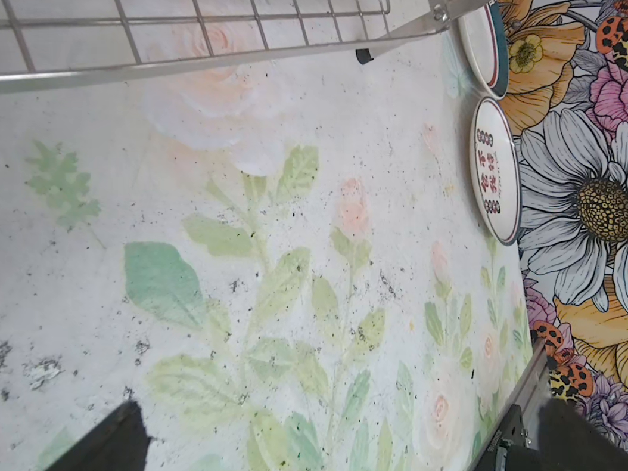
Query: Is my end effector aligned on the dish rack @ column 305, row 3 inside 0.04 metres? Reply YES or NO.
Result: NO
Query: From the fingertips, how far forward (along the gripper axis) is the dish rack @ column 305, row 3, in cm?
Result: 27.2 centimetres
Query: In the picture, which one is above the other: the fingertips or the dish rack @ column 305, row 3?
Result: the dish rack @ column 305, row 3
